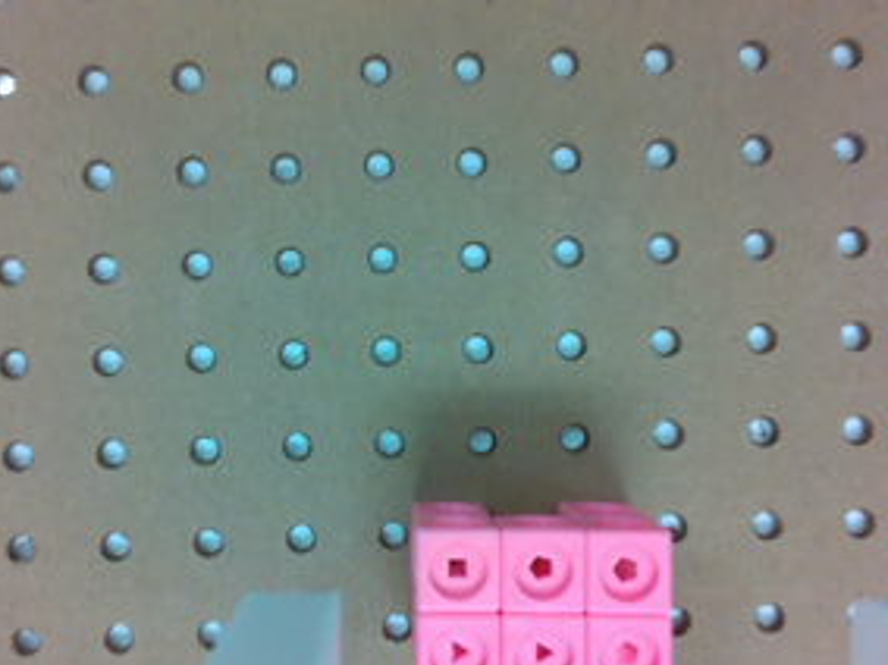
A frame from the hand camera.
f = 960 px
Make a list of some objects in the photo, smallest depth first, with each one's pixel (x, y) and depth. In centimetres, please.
- pink toy block: [629, 563]; 22.8 cm
- pink toy block: [544, 569]; 22.9 cm
- pink toy block: [453, 559]; 23.0 cm

